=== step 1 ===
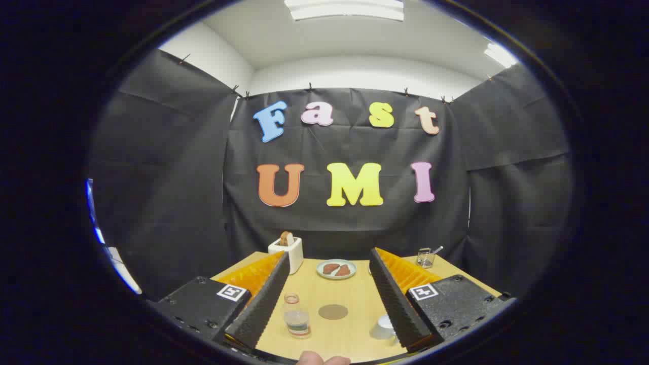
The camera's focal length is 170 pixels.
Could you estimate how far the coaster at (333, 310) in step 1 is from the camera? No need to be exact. Approximately 400 mm.
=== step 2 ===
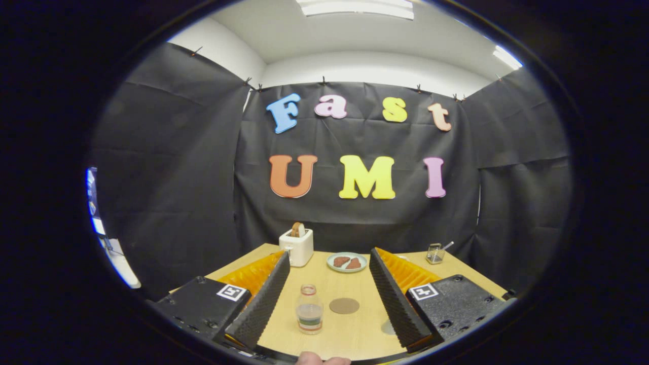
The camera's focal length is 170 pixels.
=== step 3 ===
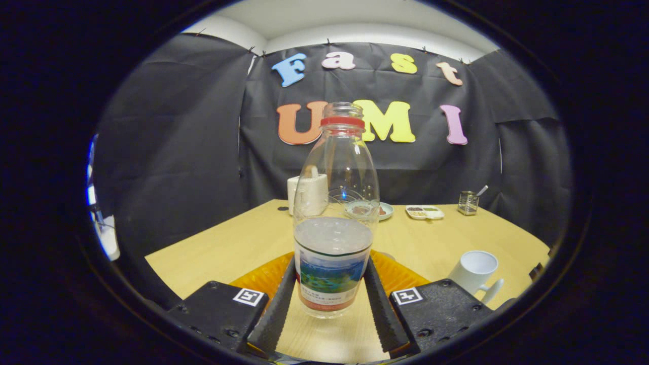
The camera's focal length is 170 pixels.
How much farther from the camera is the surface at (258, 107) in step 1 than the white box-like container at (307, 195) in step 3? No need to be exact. 950 mm.
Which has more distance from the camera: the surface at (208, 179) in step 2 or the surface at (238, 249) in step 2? The surface at (238, 249) in step 2.
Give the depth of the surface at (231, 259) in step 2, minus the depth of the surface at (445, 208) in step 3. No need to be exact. 301 mm.
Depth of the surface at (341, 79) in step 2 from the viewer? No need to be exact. Approximately 1042 mm.
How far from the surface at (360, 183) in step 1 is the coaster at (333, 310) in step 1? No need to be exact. Approximately 757 mm.
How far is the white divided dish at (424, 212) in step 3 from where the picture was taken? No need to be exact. Approximately 566 mm.
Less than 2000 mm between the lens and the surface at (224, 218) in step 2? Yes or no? Yes.
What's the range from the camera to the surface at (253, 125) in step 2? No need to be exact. Approximately 1027 mm.
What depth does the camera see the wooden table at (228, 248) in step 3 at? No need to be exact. Approximately 346 mm.
